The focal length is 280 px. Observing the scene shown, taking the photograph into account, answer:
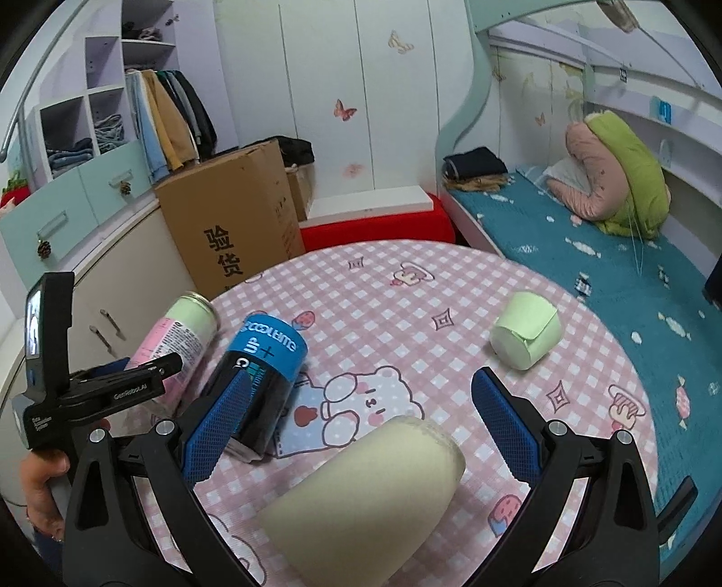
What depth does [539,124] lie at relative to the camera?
4.108ft

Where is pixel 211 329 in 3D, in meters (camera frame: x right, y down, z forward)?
(-0.169, 0.043, 0.278)

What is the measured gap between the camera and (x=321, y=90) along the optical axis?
1187 millimetres

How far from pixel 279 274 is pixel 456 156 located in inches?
50.49

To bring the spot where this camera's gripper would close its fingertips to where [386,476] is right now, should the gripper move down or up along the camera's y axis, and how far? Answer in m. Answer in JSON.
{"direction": "down", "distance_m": 0.052}

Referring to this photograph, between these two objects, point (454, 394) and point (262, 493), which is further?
point (454, 394)

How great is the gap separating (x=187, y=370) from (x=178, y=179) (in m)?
0.843

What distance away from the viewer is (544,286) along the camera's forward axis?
29.5 centimetres

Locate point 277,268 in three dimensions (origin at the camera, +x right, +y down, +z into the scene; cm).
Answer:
(-12.7, -3.4, 40.7)

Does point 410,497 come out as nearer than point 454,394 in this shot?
Yes

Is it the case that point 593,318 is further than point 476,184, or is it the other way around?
point 476,184

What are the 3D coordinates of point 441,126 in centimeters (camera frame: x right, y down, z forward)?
(45.1, -93.3, 133.4)

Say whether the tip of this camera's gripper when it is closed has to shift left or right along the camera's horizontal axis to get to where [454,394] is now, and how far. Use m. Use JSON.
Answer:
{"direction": "right", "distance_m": 0.077}

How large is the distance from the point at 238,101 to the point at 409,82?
37.00 inches

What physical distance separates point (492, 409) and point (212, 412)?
10.2 centimetres

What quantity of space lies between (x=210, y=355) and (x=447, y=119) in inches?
63.21

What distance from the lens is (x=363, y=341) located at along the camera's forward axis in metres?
0.276

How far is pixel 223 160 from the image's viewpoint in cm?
77.6

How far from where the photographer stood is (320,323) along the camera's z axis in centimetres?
30.4

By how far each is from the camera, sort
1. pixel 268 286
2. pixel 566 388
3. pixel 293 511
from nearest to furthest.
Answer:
1. pixel 293 511
2. pixel 566 388
3. pixel 268 286

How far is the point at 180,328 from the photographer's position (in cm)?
23.7

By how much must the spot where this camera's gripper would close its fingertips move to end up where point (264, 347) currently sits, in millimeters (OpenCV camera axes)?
(-77, 7, 73)

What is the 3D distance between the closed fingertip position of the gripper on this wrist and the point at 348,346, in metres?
0.146

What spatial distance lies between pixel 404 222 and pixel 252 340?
3.888 ft

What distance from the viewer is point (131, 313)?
0.677 meters

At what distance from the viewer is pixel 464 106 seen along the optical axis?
1231mm

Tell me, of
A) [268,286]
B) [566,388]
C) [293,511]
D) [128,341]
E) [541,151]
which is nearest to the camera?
[293,511]
